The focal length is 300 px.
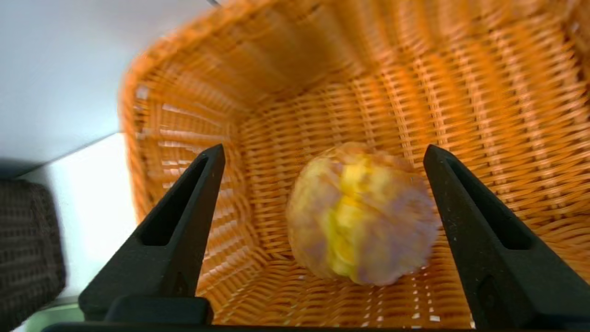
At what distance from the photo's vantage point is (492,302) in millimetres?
80

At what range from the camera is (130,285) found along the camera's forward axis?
0.228ft

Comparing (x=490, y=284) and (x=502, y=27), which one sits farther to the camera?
(x=502, y=27)

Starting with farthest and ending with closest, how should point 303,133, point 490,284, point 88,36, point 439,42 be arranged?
1. point 303,133
2. point 439,42
3. point 88,36
4. point 490,284

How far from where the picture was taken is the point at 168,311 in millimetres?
63

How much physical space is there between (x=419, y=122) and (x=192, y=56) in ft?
0.490

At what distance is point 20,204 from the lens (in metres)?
0.318

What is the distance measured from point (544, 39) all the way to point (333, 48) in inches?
4.77

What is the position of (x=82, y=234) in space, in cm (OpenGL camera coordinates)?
(-24.0, -7.3, -33.3)

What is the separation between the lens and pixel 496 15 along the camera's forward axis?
175mm

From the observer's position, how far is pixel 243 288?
0.668 ft

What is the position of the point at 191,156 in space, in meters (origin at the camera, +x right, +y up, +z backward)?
(-0.075, 0.010, -0.214)

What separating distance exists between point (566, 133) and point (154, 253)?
8.35 inches

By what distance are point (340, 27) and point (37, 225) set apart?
0.374 meters

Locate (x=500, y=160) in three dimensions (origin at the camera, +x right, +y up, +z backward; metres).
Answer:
(0.122, 0.006, -0.179)

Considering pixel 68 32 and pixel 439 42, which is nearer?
pixel 68 32

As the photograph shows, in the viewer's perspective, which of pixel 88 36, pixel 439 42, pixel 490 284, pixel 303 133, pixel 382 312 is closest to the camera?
pixel 490 284

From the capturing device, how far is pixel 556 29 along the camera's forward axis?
16.9 centimetres

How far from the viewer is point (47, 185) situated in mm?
354

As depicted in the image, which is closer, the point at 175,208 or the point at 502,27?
the point at 175,208

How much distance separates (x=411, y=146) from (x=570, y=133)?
0.084 metres

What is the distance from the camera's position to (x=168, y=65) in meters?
0.184

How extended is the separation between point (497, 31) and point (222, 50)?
166 mm
